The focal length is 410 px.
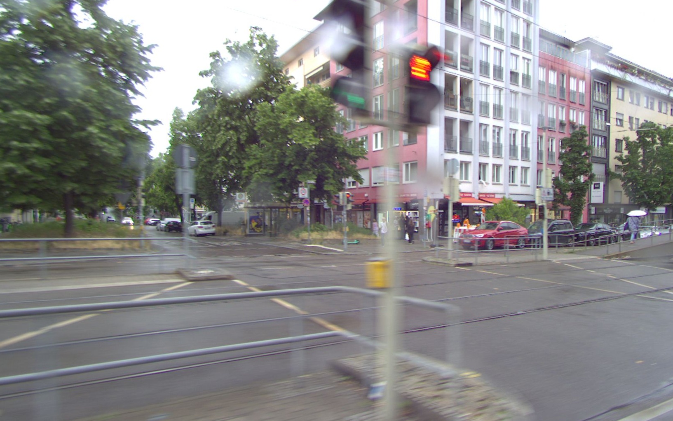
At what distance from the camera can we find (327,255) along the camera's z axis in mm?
17045

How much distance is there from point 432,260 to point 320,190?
1498 centimetres

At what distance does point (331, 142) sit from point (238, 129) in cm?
1081

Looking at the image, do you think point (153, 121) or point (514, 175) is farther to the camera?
point (514, 175)

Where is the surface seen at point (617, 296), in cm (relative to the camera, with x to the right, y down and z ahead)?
(580, 170, 811)

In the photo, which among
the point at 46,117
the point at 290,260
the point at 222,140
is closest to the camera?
the point at 290,260

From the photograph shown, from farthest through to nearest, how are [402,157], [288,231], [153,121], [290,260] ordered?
[288,231] > [153,121] > [290,260] > [402,157]

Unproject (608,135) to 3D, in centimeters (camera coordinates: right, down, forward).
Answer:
(2914, -774, 4268)

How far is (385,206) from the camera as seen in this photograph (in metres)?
2.93

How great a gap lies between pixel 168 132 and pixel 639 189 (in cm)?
4680

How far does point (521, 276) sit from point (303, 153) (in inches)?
731

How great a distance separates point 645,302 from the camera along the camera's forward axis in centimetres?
759

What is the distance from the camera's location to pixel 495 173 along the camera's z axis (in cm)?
3309

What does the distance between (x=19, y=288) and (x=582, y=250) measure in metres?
20.9

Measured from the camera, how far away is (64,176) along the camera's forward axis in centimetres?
1755

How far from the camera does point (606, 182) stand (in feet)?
140

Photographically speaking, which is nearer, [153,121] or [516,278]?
[516,278]

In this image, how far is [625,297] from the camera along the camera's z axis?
805 centimetres

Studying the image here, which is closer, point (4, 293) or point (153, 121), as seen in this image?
point (4, 293)

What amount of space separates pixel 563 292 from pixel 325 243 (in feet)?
51.5

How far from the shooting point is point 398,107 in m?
2.95

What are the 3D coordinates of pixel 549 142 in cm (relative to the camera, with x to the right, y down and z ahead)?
(1981, -609, 3723)

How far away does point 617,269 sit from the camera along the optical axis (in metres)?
12.3
